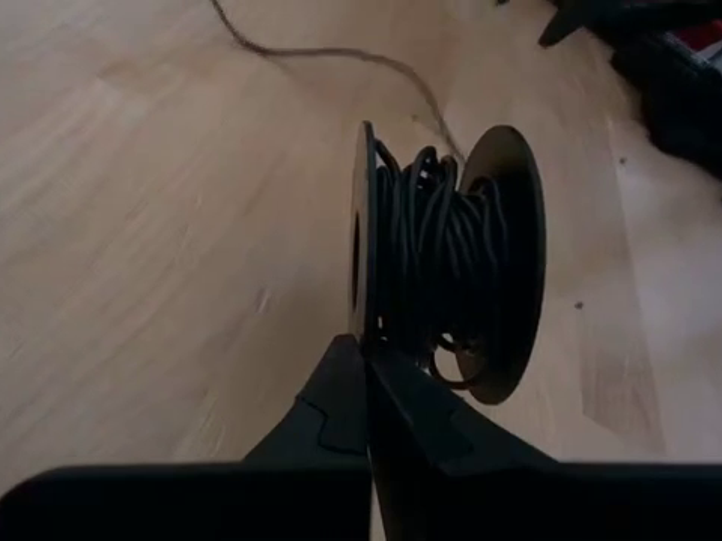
The estimated distance from the spool @ (447,263) to the point at (48,196) is 11.2 centimeters.
Measured from the camera, the point at (406,42) is 30.0 centimeters away.
The range from the camera to the spool @ (447,263) is 11.8 centimeters.
Out of the point at (92,194) and the point at (670,129), closest to the camera is the point at (92,194).
Between the point at (187,114) and the point at (486,164), the one closer to the camera is the point at (486,164).
The point at (48,196) sits 13.1 centimeters from the camera.
The actual distance between the point at (670,129) and the point at (486,164) is close to 36.4 centimeters.
